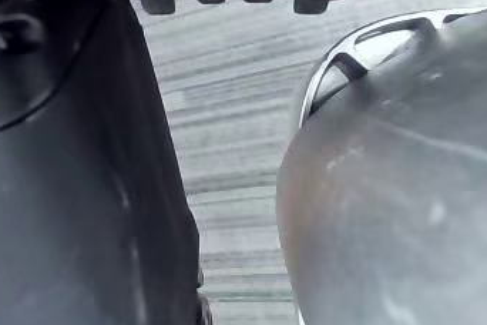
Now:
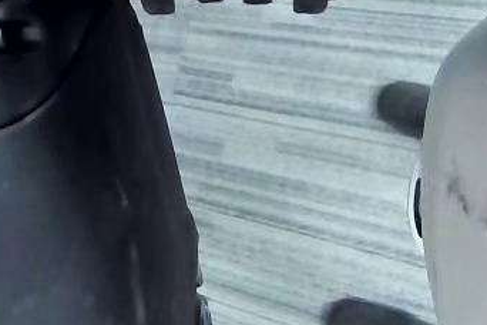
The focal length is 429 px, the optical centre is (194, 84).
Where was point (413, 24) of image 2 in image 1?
[256, 69]
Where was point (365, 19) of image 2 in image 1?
[219, 76]
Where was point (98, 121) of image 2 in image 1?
on the gripper
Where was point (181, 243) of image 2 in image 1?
on the gripper
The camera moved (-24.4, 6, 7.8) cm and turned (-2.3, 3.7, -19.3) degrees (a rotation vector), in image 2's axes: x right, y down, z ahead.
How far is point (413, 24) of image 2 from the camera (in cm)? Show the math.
Same point in image 1: (256, 69)
Lens distortion: small
Without the rotation = (256, 69) rotated by (2.3, -3.7, 19.3) degrees = (233, 69)
Parallax in x = 233 − 413 = -180 px
Pixels from centre = 233 − 194 = 39 px
Depth = (focal length × move right − pixels from centre × move ahead) / parallax = (429 × (-24.4) − 39 × 7.8) / (-180) = (-10467.6 − 304.2) / (-180) = -10771.8 / (-180) = 59.8 cm
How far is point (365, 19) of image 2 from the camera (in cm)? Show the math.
Same point in image 1: (219, 76)
Lens distortion: small
Without the rotation = (219, 76) rotated by (2.3, -3.7, 19.3) degrees = (196, 63)
Parallax in x = 196 − 365 = -169 px
Pixels from centre = 196 − 194 = 2 px
Depth = (focal length × move right − pixels from centre × move ahead) / parallax = (429 × (-24.4) − 2 × 7.8) / (-169) = (-10467.6 − 15.6) / (-169) = -10483.2 / (-169) = 62.0 cm
